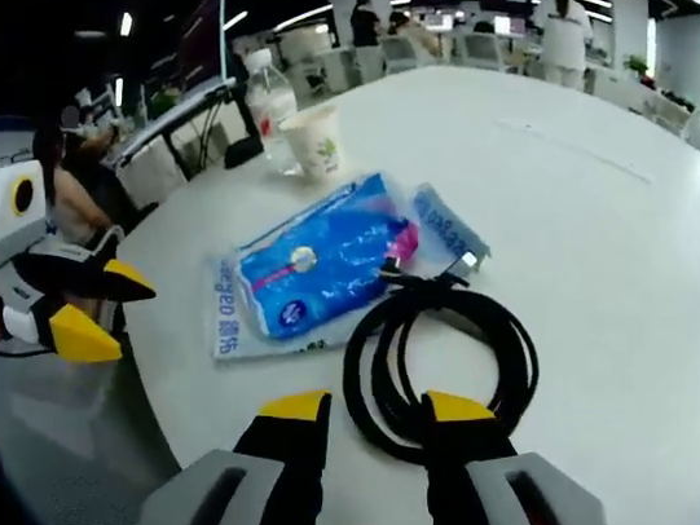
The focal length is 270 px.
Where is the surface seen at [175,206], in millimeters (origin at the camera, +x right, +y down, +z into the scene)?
(-314, -100, 410)

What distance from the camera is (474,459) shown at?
5.2 cm

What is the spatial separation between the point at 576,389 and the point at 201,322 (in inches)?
11.44

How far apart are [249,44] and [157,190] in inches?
153.54

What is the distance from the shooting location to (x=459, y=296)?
154 mm

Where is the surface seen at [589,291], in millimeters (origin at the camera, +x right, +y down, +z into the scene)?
(180, 22, 148)

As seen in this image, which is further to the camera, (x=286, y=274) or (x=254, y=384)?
(x=286, y=274)

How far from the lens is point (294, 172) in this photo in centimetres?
35.4

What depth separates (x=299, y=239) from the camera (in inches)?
7.90

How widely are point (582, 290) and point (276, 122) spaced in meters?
0.359

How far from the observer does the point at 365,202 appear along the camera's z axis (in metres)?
0.210

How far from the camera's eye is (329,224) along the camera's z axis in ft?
0.680

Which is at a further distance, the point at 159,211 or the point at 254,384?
the point at 159,211

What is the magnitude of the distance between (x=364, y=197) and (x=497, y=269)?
4.62 inches

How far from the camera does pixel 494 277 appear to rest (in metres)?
0.181

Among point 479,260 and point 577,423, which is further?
point 479,260

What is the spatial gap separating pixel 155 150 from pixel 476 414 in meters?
1.683

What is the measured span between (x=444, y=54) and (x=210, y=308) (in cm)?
326.2

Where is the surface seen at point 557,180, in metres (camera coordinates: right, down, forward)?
(0.237, -0.096, 0.239)

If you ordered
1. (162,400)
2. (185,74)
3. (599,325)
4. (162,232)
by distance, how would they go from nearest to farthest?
1. (599,325)
2. (162,400)
3. (162,232)
4. (185,74)

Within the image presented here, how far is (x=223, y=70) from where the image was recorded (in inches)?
15.45

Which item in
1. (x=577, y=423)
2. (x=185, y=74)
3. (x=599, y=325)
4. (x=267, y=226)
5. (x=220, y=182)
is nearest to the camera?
(x=577, y=423)

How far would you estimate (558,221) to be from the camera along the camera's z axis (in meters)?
0.200
